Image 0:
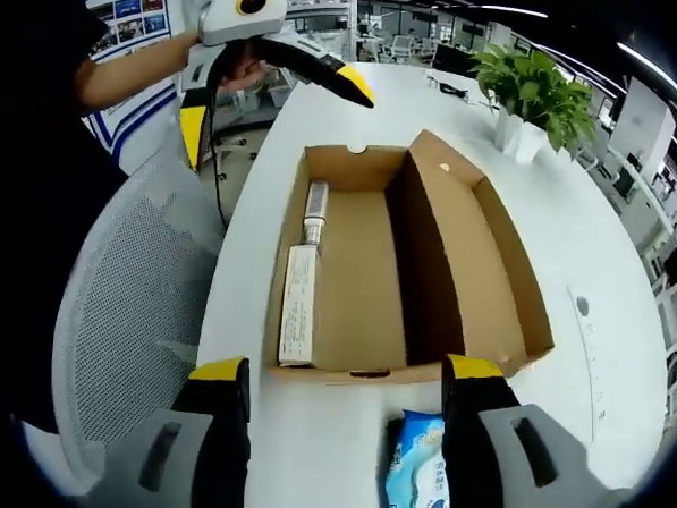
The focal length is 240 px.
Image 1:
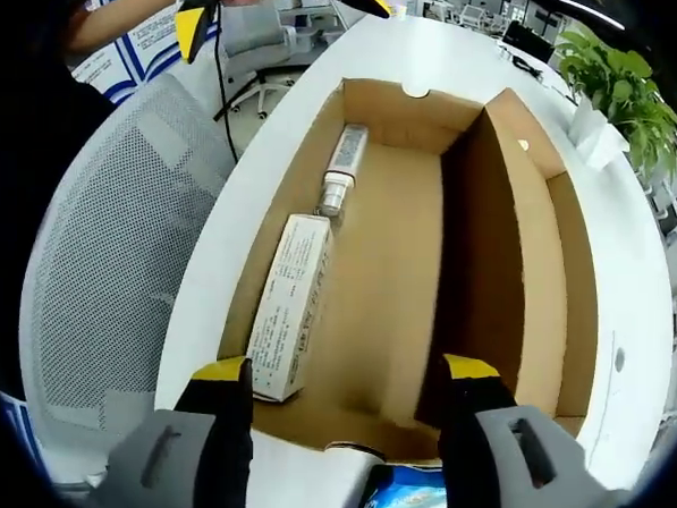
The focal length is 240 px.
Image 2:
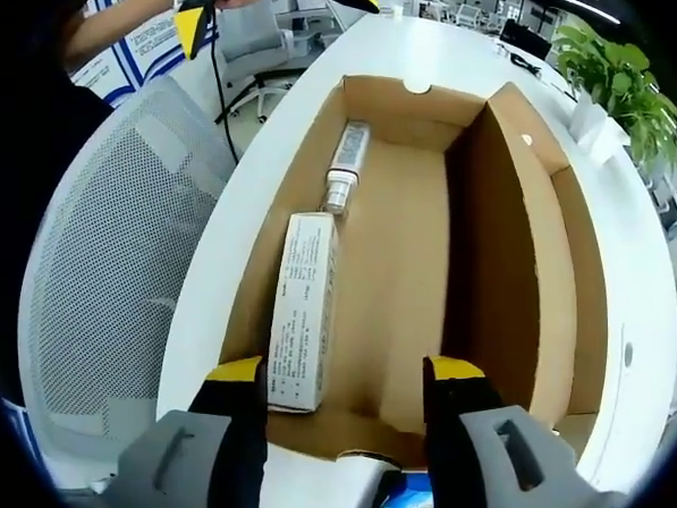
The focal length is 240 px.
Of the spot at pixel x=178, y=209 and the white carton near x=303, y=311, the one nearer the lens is the white carton near x=303, y=311.
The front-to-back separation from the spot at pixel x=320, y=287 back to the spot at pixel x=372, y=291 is 2.3 in.
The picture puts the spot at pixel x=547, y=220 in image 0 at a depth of 14.1 in.
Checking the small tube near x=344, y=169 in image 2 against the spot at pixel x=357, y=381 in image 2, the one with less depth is the spot at pixel x=357, y=381 in image 2.
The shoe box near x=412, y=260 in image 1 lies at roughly 8.3 in from the camera.
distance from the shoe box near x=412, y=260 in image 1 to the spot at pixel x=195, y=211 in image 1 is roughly 11.5 in
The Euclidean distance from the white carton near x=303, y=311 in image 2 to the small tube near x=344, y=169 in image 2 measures 5.5 in.
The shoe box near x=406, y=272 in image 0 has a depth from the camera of 11.8 in.
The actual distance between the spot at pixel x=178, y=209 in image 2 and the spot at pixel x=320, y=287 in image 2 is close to 9.8 in.
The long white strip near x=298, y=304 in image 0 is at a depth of 8.3 in.
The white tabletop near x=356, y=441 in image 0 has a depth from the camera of 7.4 in.
